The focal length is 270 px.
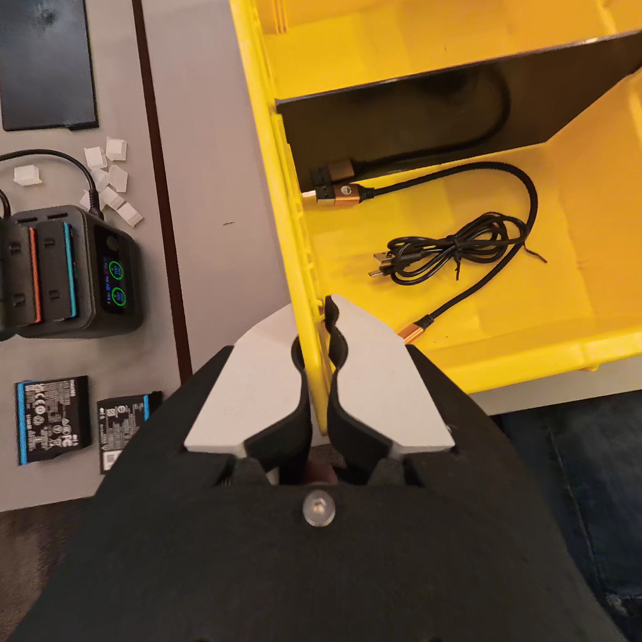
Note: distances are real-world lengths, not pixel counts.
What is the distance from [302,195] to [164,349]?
150mm

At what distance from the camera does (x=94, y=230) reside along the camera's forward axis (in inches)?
6.51

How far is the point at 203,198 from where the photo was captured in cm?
19.8

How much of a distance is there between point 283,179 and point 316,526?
101mm

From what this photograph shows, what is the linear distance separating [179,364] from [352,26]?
0.908 feet

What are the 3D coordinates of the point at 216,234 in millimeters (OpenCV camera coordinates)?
(-76, -63, 197)

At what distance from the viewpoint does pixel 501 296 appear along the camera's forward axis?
0.183 meters

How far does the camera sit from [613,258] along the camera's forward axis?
6.46 inches

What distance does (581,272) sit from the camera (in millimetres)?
182

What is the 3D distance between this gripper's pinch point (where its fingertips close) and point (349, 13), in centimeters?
21.8

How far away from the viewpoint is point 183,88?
203 millimetres

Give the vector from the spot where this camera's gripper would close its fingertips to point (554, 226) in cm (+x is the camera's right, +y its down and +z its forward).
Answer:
(16.0, -5.4, 4.2)

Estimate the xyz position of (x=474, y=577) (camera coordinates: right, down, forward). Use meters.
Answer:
(0.023, 0.039, 0.041)

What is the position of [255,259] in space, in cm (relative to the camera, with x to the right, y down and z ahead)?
(-4.7, -4.4, 19.5)

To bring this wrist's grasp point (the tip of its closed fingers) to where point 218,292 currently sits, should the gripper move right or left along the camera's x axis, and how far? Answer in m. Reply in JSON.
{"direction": "left", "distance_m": 0.074}

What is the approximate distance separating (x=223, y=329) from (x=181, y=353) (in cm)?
4.0

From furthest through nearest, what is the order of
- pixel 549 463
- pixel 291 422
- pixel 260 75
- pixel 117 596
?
1. pixel 549 463
2. pixel 260 75
3. pixel 291 422
4. pixel 117 596

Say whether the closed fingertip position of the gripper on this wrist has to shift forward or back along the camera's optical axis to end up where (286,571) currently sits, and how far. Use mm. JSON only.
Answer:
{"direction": "back", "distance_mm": 101}

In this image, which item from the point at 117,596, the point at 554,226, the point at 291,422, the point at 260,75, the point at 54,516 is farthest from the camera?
the point at 54,516

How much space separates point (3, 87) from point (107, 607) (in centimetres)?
36.1

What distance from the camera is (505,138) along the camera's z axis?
172 millimetres

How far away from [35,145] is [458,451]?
1.115 ft

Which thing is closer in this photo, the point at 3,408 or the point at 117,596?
the point at 117,596

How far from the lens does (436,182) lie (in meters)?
0.186

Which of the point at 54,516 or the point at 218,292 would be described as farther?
the point at 54,516

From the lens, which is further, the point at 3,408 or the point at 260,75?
the point at 3,408

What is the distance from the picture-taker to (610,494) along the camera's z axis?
204 millimetres
